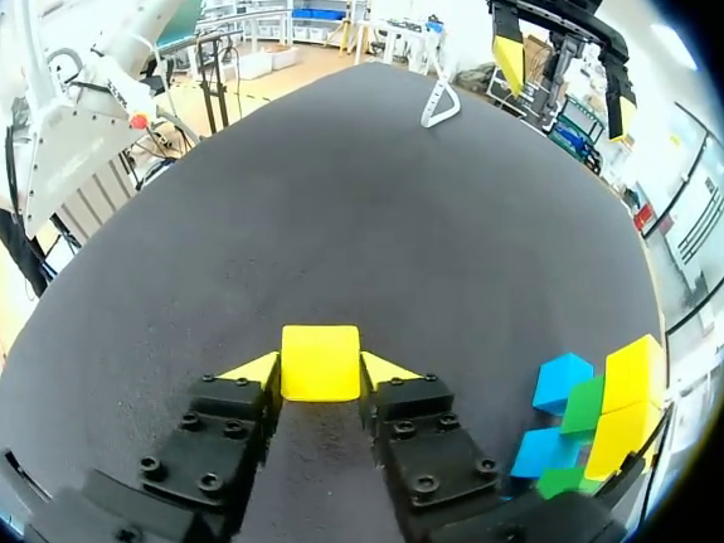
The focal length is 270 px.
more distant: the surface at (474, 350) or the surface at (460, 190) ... the surface at (460, 190)
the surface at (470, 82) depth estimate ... 278.6 cm
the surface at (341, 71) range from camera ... 35.1 cm
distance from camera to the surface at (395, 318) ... 14.6 cm
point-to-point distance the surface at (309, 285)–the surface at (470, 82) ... 403.2 cm
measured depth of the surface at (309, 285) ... 14.6 cm
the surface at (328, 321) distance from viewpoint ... 13.8 cm
